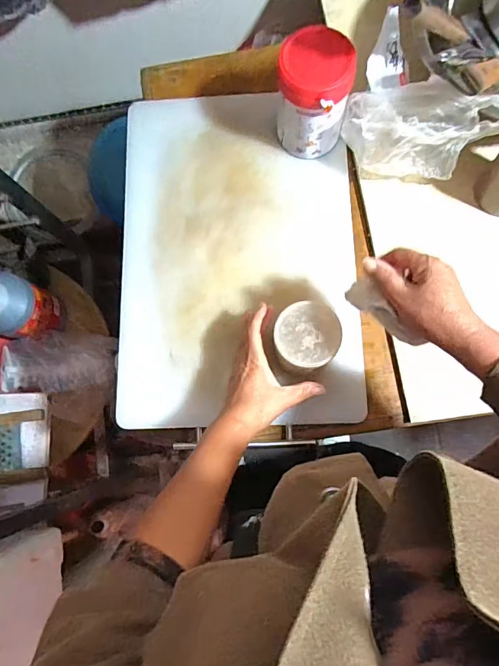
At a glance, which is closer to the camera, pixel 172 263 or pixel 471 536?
pixel 471 536

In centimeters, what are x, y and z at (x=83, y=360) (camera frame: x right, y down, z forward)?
(-40.2, 6.7, 105.7)

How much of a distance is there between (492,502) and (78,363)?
98.3 cm

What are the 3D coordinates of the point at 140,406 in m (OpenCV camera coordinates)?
(-0.153, 0.104, 0.616)

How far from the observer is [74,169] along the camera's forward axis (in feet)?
3.934

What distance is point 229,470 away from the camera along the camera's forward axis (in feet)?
1.523

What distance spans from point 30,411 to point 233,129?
2.112 feet

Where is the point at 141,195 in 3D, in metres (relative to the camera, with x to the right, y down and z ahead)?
(-0.170, -0.217, 0.688)

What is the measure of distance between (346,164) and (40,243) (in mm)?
768

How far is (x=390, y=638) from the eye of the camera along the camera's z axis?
0.667ft

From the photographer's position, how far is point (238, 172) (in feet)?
2.252

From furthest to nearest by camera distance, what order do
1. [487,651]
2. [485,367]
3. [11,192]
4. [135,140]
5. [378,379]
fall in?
[11,192] > [135,140] > [378,379] > [485,367] > [487,651]

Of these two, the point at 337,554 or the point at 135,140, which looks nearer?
the point at 337,554

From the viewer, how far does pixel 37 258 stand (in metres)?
1.088

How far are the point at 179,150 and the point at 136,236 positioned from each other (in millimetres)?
158

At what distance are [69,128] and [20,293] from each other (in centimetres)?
54.0

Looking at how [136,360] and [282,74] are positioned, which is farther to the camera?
[136,360]

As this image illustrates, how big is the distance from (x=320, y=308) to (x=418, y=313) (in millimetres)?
203

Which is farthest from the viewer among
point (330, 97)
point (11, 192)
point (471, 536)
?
point (11, 192)

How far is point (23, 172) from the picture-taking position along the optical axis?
45.87 inches

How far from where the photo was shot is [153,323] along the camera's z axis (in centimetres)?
64.8

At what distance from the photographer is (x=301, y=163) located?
68.2cm

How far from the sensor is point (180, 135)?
0.705m
